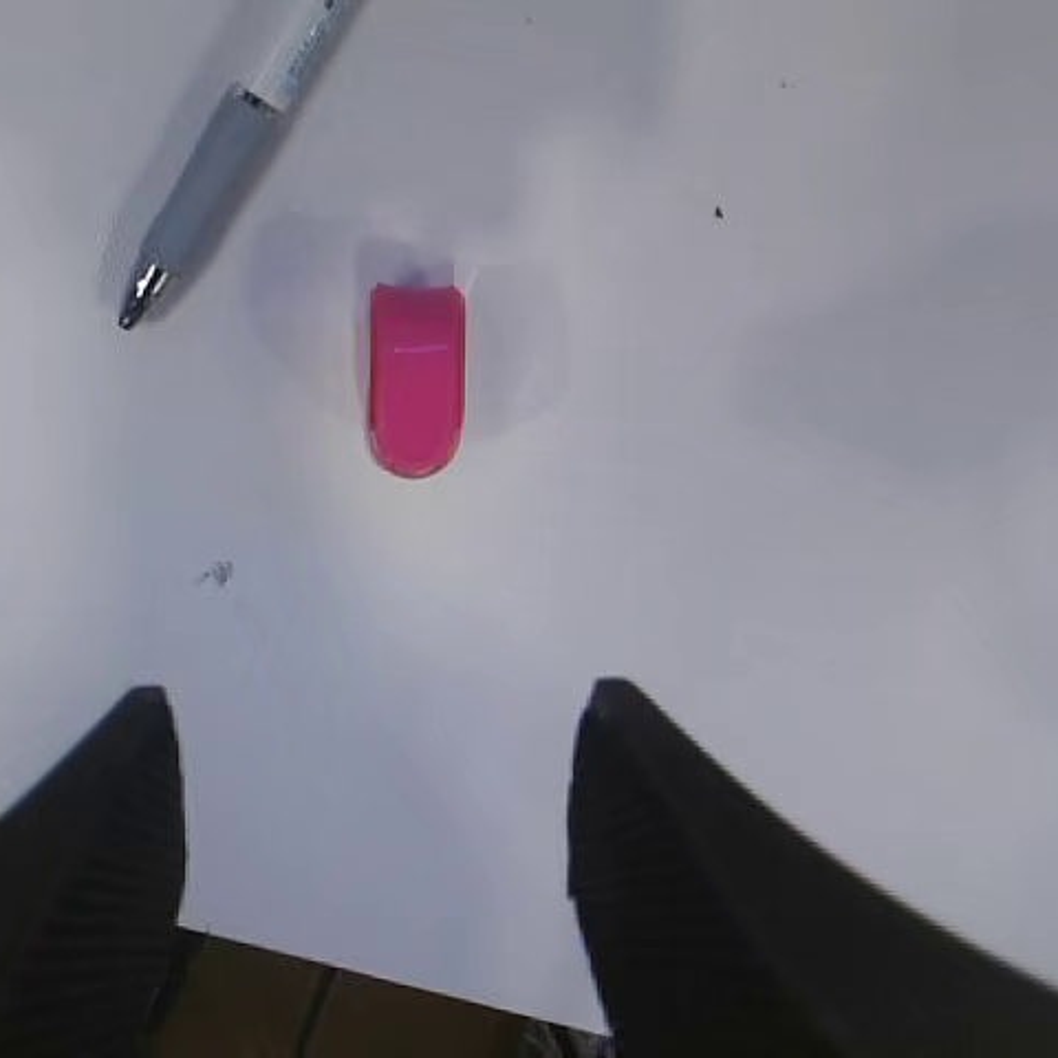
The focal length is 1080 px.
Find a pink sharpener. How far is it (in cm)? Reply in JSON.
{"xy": [417, 325], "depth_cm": 21.4}
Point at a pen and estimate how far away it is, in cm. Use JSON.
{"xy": [247, 122], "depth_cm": 22.0}
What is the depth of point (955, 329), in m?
0.243
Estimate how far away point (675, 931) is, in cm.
8.7
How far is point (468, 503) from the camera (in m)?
0.254
